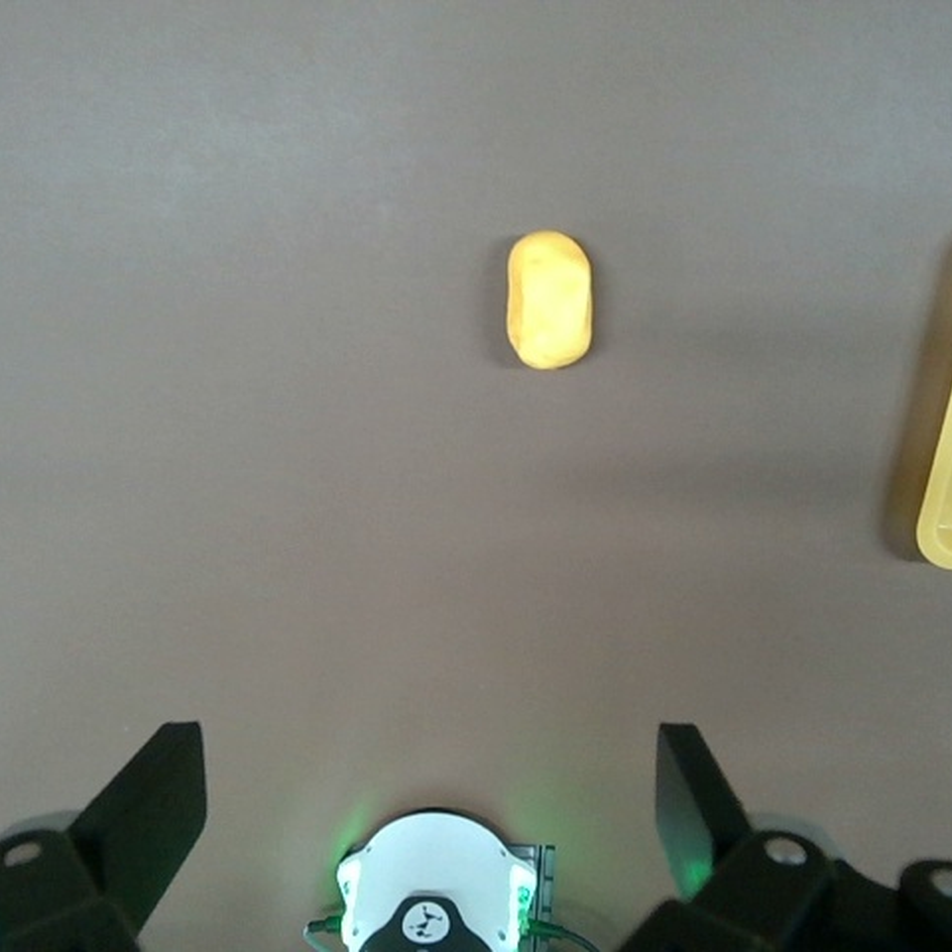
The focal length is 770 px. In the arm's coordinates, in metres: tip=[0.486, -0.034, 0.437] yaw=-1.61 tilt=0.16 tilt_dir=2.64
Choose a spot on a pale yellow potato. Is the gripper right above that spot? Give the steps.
Pale yellow potato: at (550, 276)
Where the gripper would land: (506, 434)
Gap right in the picture ≈ 0.033 m
Gap up in the picture ≈ 0.114 m
Picture right, in the arm's axes = (cos(yaw), sin(yaw)) = (cos(-1.61), sin(-1.61)) = (-0.039, -0.999)
Picture up, in the arm's axes = (-sin(yaw), cos(yaw)) = (0.999, -0.039)
Move = gap right · picture right + gap up · picture up = 0.033 · (-0.039, -0.999) + 0.114 · (0.999, -0.039) = (0.113, -0.037) m
Target = tip + move = (0.486, -0.034) + (0.113, -0.037) = (0.599, -0.071) m
Length of the move = √(0.113² + (-0.037)²) = 0.119 m
Lined up (within 0.02 m)? 0.119 ≥ 0.02, so no
